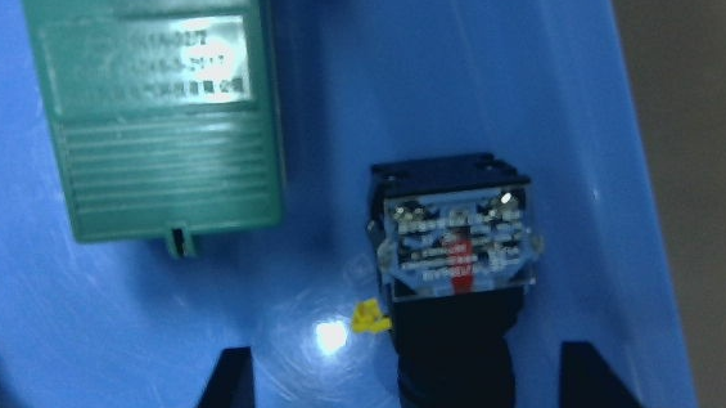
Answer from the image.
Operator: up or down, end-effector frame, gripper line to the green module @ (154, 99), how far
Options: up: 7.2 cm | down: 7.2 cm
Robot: up: 7.2 cm
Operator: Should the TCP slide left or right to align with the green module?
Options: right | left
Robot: left
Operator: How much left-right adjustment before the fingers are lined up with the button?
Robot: right: 1.0 cm
